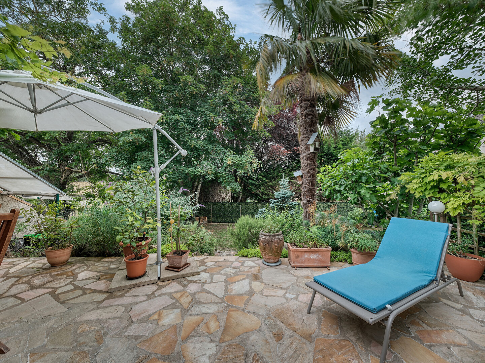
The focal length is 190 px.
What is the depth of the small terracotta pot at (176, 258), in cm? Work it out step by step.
Endpoints: (166, 256), (188, 256)
Actual size ≈ 34.8 cm
Size in pixels = 188 − 166 = 22 px
Depth = focal length × actual size / size in pixels = 190 × 34.8 / 22 = 300.5 cm
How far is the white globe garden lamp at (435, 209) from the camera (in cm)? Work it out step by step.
Endpoints: (436, 200), (436, 222)
Actual size ≈ 27.5 cm
Size in pixels = 222 − 200 = 22 px
Depth = focal length × actual size / size in pixels = 190 × 27.5 / 22 = 237.5 cm
